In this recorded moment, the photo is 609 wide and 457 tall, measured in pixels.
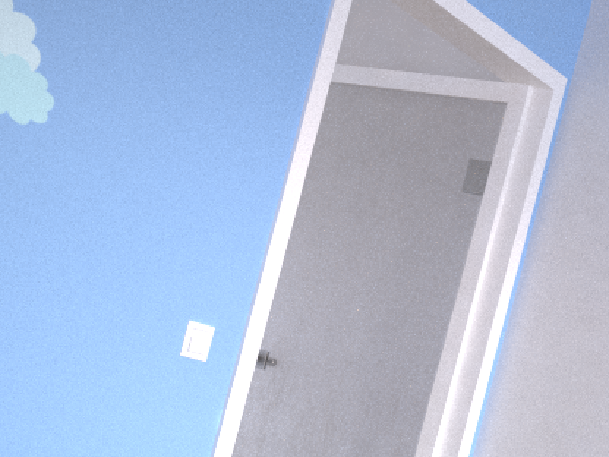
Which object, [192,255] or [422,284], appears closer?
[192,255]

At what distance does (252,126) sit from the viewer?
9.74ft

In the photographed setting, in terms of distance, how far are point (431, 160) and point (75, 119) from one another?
161 centimetres

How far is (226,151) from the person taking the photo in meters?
2.92

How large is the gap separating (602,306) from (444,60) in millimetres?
1043

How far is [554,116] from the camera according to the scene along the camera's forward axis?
3850 mm

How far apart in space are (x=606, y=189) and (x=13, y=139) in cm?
185

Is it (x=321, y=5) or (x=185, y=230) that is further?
(x=321, y=5)

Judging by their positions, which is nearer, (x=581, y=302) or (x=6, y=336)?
(x=6, y=336)

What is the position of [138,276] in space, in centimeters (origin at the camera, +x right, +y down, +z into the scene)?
(-34, 10, 278)

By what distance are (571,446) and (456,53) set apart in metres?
1.36

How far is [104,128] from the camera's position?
267 cm

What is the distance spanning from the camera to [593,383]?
359cm

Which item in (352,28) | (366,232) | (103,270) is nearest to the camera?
(103,270)

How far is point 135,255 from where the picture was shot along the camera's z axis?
2765 millimetres

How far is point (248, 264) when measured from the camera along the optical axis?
3.01 metres

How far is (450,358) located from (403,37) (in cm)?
117

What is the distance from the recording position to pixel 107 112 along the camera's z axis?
8.78 ft

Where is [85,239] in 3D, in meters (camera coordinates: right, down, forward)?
(-0.43, 0.03, 2.67)

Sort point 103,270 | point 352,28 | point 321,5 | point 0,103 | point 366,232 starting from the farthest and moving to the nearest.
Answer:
point 352,28
point 366,232
point 321,5
point 103,270
point 0,103

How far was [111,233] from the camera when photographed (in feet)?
8.91

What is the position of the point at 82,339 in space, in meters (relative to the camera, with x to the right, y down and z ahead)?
(-0.44, 0.23, 2.69)

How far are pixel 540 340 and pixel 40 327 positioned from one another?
1.65 m
